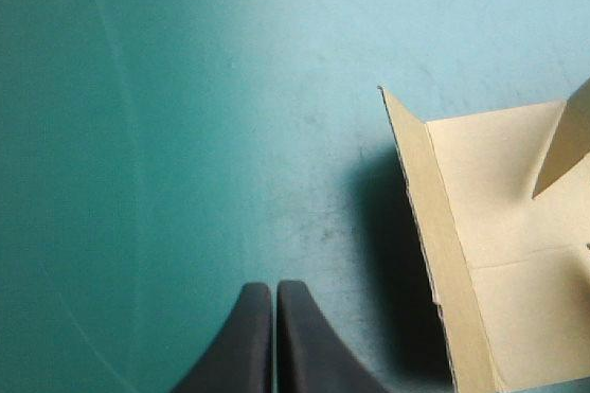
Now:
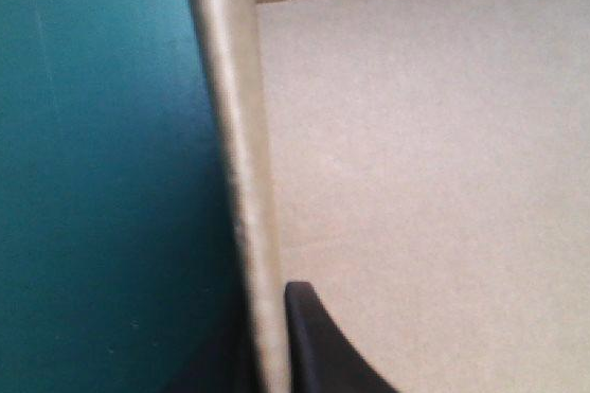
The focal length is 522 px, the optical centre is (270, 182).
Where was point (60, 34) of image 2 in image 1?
[379, 160]
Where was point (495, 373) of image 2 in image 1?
out of view
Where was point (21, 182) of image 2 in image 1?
[353, 237]
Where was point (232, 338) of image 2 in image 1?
on the gripper
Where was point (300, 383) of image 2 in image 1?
on the gripper
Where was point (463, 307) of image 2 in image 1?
out of view
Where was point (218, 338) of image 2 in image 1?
on the gripper
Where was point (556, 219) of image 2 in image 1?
out of view
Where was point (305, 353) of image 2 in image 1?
on the gripper
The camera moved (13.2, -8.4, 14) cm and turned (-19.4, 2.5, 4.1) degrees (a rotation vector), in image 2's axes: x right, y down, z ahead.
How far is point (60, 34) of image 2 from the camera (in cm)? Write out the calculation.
Match in image 1: (379, 160)
Lens distortion: small
Corrected for the turn = (379, 160) rotated by (19.4, -2.5, -4.1) degrees = (354, -34)
Parallax in x = 354 − 60 = 294 px
Pixels from centre = 354 − 270 = 84 px
Depth = (focal length × move right − pixels from centre × move ahead) ÷ parallax = (522 × 13.2 − 84 × 14) ÷ 294 = (6890.4 − 1176) ÷ 294 = 5714.4 ÷ 294 = 19.4 cm
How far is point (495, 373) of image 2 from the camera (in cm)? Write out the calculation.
Match in image 1: out of view, so can't triangulate
Estimated depth ≈ 19.2 cm
